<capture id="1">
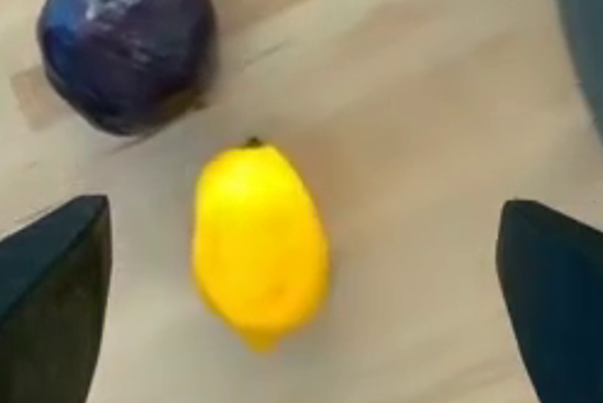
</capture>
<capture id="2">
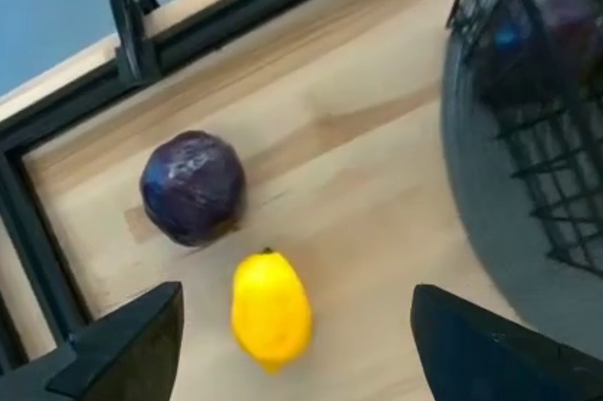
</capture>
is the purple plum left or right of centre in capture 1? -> Left
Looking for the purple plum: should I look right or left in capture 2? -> Left
